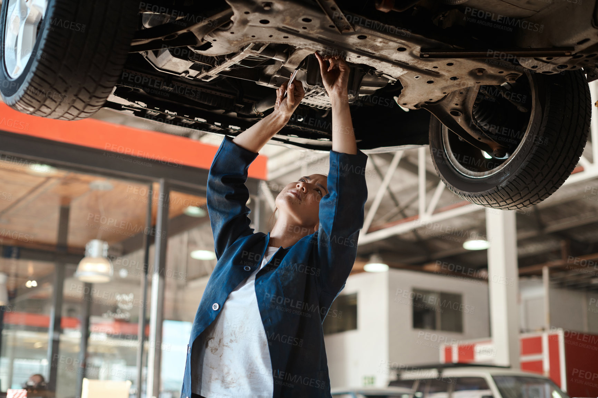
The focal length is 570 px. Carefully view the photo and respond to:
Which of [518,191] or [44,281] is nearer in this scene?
[518,191]

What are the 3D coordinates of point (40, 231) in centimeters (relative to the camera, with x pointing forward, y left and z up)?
(671, 306, -39)

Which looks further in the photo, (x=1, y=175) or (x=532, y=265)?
(x=532, y=265)

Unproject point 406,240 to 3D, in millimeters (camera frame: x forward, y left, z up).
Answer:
(15898, -3002, -1155)

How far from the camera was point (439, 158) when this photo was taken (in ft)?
8.95

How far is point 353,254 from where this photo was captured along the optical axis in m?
1.93

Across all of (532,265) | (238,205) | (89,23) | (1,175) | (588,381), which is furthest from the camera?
(532,265)

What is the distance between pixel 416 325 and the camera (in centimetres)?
1384

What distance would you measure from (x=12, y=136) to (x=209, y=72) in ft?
13.6

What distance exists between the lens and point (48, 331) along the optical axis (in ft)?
22.1

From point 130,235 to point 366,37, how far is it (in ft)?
18.1

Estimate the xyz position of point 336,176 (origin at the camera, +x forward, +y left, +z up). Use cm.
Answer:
(189, -12, 7)

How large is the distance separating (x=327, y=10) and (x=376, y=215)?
13465mm

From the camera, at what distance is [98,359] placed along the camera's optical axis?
6.88 meters

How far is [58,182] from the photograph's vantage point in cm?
616

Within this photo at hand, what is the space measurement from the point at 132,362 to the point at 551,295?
1450 cm

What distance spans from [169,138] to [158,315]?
1.94 meters

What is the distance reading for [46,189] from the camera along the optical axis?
6.25m

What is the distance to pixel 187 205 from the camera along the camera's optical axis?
6547 millimetres

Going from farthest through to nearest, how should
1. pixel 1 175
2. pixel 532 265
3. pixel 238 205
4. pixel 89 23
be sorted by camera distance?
pixel 532 265 > pixel 1 175 > pixel 238 205 > pixel 89 23

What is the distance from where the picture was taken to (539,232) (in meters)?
14.2

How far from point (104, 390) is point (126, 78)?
11.4ft

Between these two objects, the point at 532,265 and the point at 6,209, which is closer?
the point at 6,209
